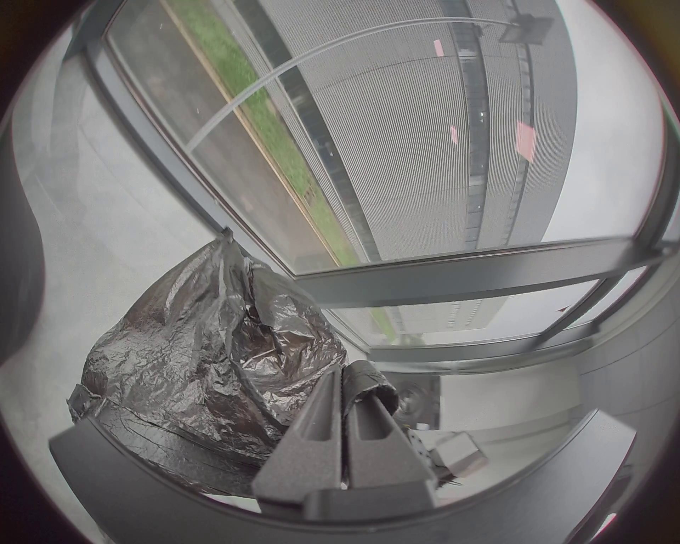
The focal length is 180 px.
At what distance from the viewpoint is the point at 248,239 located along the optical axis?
0.683 m

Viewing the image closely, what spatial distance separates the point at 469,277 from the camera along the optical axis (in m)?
0.591

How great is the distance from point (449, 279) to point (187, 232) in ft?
3.057

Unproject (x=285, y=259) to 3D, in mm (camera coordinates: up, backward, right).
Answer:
(67, -843, -255)

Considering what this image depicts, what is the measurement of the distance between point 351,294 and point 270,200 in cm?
47.1

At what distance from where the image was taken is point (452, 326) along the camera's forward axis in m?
1.305

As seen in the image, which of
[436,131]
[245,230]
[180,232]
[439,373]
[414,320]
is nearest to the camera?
[436,131]

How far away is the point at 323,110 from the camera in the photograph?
329mm

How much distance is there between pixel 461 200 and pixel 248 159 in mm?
638

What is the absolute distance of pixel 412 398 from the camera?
1.664 m

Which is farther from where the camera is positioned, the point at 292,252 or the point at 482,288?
the point at 292,252

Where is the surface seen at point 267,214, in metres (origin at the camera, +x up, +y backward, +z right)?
(0.215, -0.625, -0.266)

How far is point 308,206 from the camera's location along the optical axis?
574 millimetres

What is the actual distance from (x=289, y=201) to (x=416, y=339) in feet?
5.222

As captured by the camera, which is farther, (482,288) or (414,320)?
(414,320)

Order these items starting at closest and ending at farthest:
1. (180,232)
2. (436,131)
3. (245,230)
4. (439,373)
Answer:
(436,131) < (180,232) < (245,230) < (439,373)

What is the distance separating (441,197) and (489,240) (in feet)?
0.934

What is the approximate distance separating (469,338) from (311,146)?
6.491 feet

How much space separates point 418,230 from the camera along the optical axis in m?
0.594

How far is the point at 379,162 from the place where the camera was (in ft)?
1.385

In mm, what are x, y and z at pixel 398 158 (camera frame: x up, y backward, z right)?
(290, -405, 148)

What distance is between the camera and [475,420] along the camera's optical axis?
131.1cm
